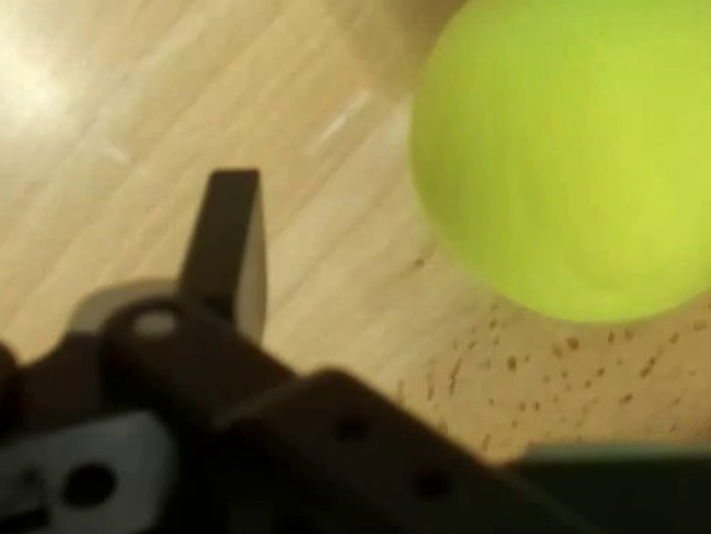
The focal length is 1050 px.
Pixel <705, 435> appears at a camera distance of 235 millimeters.
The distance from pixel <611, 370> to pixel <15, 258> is 128 millimeters.
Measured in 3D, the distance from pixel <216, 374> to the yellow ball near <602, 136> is 66 millimeters.
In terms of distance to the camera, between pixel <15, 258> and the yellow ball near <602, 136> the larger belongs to pixel <15, 258>.
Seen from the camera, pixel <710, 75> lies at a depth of 143 millimeters.
